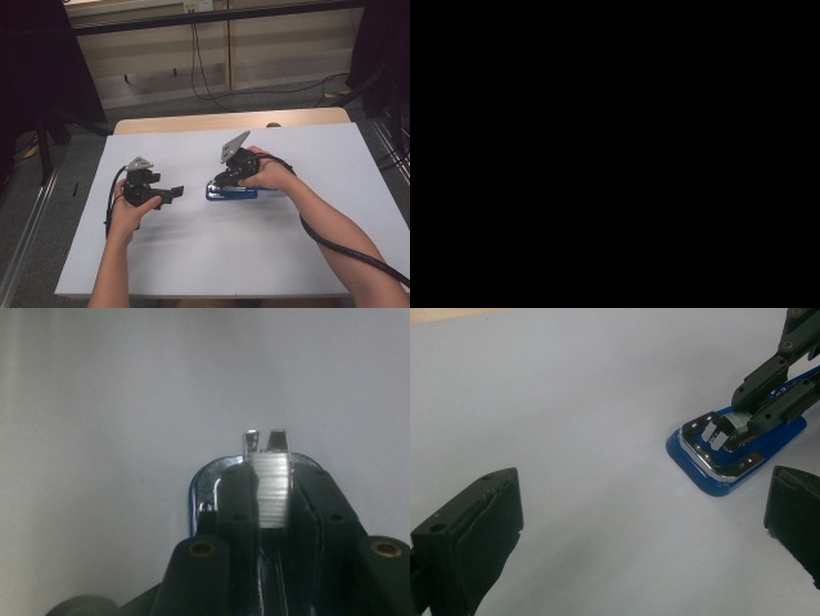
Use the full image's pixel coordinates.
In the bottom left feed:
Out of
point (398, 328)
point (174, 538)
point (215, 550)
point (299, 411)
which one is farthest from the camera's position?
point (398, 328)

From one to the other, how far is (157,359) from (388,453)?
122mm

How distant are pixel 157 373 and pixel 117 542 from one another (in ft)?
0.280

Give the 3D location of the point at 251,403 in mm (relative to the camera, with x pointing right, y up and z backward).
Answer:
(23, 28, -169)

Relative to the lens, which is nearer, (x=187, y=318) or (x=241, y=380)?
(x=241, y=380)

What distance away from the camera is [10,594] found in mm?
137

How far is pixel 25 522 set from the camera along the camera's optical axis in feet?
0.493

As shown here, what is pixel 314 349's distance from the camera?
0.599 feet

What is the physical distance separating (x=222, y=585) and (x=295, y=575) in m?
0.032

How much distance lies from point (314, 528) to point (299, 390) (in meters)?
0.110

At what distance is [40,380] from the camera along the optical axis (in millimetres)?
184

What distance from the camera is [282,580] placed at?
0.286 ft

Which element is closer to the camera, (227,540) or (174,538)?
(227,540)

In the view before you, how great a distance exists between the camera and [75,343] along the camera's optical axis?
194mm

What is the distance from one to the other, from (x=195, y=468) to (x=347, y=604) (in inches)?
3.64

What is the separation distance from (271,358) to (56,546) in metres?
0.133

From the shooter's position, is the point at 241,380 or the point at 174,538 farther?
the point at 241,380

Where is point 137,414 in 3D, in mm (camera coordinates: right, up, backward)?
(-31, 22, -170)

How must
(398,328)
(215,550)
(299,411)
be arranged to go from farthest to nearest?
(398,328), (299,411), (215,550)

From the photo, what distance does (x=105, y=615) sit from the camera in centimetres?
6.2

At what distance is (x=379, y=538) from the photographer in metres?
0.071

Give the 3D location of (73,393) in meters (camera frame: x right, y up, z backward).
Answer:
(-0.063, 0.033, -0.179)

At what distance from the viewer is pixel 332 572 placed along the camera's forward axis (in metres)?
0.075
